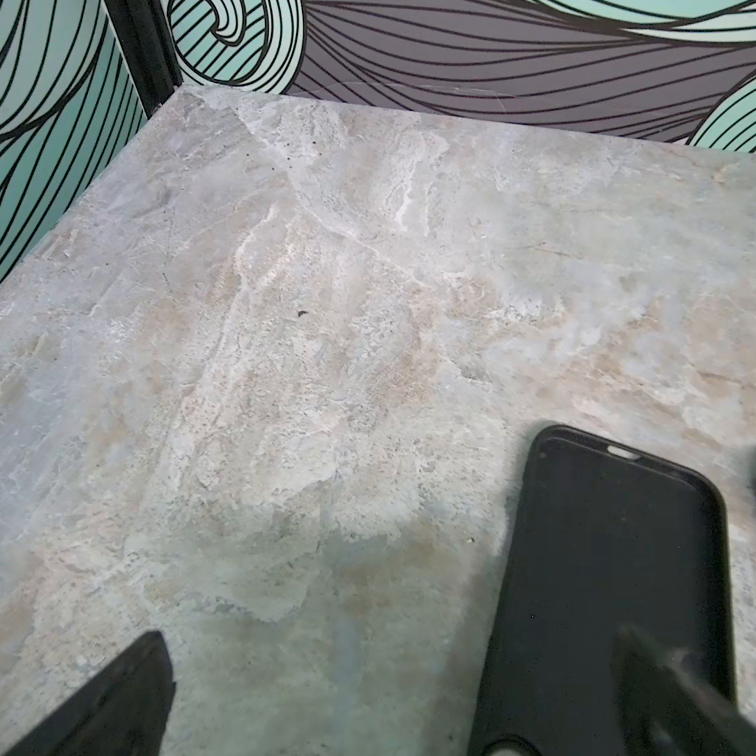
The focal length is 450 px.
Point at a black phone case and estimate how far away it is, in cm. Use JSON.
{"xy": [611, 590], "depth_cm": 16.1}
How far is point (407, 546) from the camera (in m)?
0.171
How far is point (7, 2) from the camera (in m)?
0.275
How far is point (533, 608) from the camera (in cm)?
15.7
